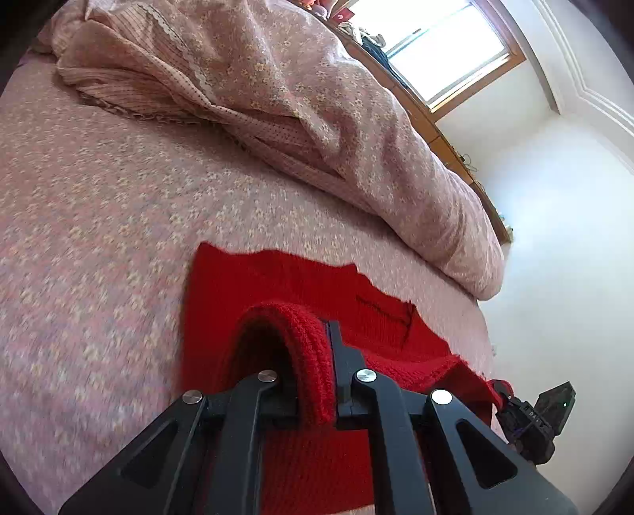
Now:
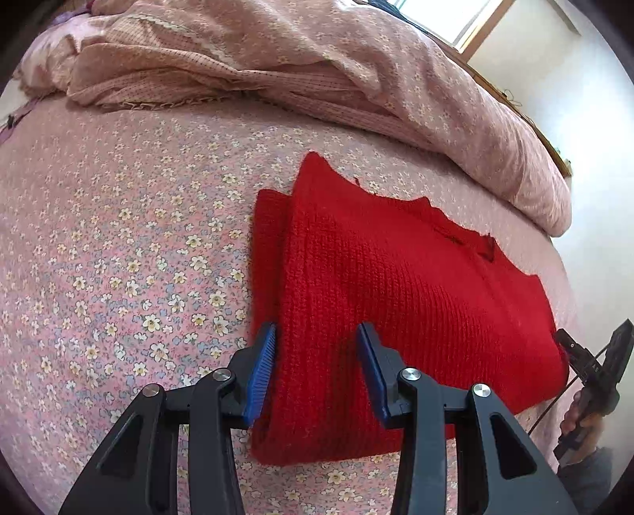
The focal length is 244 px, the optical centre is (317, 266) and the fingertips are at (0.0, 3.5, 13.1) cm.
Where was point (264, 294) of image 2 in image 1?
[194, 341]
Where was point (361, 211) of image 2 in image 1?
[289, 274]
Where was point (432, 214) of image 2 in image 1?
[356, 281]
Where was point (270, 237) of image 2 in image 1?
[205, 287]
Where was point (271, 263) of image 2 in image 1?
[204, 312]
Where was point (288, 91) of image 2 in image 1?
[251, 135]
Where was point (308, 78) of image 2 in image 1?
[273, 128]
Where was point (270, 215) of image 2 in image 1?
[207, 265]
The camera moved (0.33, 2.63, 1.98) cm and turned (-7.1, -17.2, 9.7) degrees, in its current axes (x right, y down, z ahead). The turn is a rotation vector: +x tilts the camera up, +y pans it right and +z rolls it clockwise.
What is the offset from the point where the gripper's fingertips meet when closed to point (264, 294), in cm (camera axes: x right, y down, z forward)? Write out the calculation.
Match in image 1: (194, 341)
Lens distortion: too large to triangulate
Depth by eye ≈ 14.2 cm
Right of the camera = (x − centre x) × depth / focal length = (264 − 317) × 14.2 / 244 = -3.1 cm
Down from the camera = (y − centre y) × depth / focal length = (294 − 266) × 14.2 / 244 = 1.6 cm
From the fingertips = (right, down, depth) − fingertips = (-3.1, 1.6, 14.2) − (0.0, 3.5, 13.1) = (-3.1, -1.9, 1.1) cm
Would the fingertips close on that exact spot? no
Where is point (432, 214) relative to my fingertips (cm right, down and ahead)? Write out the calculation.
Match in image 1: (356, 281)
Lens distortion: too large to triangulate
Depth by eye ≈ 25.7 cm
Right of the camera ≈ 13.4 cm
Down from the camera ≈ -6.0 cm
From the fingertips = (right, down, depth) − fingertips = (13.4, -6.0, 25.7) − (0.0, 3.5, 13.1) = (13.4, -9.5, 12.6) cm
Would the fingertips close on that exact spot? no
